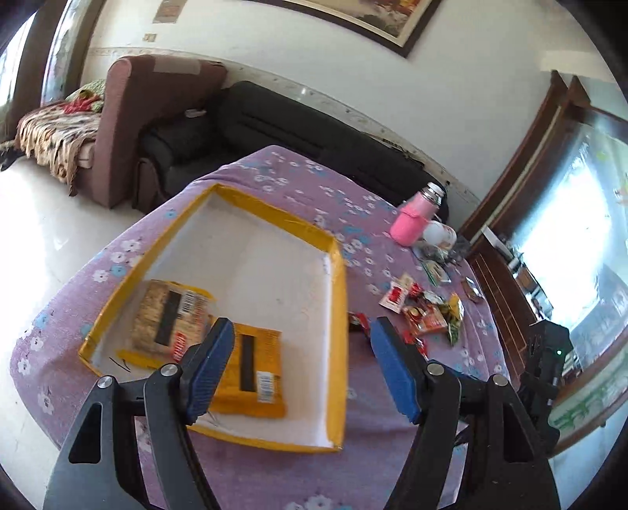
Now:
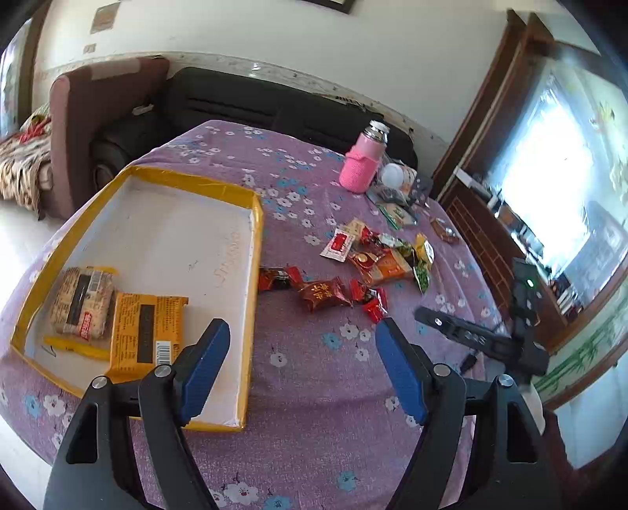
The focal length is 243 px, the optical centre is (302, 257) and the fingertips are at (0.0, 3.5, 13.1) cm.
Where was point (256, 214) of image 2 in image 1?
[335, 260]
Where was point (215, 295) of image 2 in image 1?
[302, 332]
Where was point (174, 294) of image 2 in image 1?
[265, 325]
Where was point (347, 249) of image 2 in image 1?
[401, 302]
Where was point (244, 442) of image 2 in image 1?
[327, 462]
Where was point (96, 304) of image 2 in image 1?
[190, 327]
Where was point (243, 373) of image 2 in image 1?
[334, 403]
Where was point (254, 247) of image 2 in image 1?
[335, 291]
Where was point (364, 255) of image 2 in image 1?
[415, 309]
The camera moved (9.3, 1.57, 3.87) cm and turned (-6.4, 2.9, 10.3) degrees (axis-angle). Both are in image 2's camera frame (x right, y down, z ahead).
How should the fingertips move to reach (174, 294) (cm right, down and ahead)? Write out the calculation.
Same point in image 1: (265, 325)
Lens distortion: too large to triangulate
Depth ≈ 23.0 cm
Right of the camera ≈ -13.6 cm
Down from the camera ≈ 3.9 cm
From the fingertips = (right, down, depth) - fingertips = (-13.6, 3.9, 23.0) - (0.0, 3.5, 13.1) = (-13.6, 0.4, 9.9) cm
Would closing now pinch that exact spot? no
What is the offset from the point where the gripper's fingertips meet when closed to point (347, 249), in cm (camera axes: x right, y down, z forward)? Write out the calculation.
Same point in image 1: (401, 302)
Lens distortion: too large to triangulate
Depth ≈ 37.4 cm
Right of the camera ≈ 7.1 cm
Down from the camera ≈ -1.2 cm
From the fingertips = (right, down, depth) - fingertips = (7.1, -1.2, 37.4) - (0.0, 3.5, 13.1) = (7.1, -4.7, 24.3) cm
Would closing now pinch that exact spot? no
